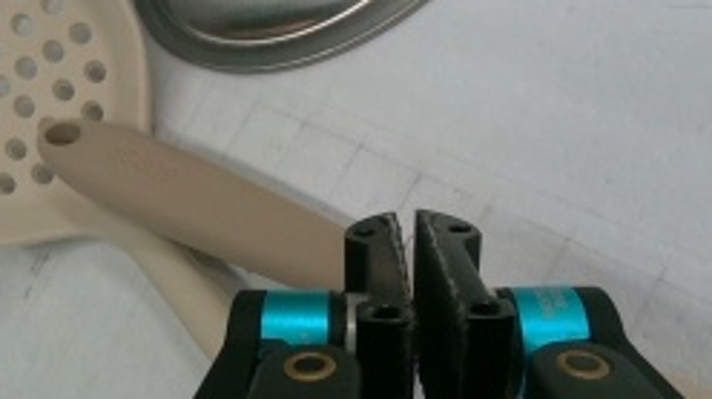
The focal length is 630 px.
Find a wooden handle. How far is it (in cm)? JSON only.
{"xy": [150, 179], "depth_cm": 16.5}
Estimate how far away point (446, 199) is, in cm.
15.0
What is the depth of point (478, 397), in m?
0.076
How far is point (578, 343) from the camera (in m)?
0.073
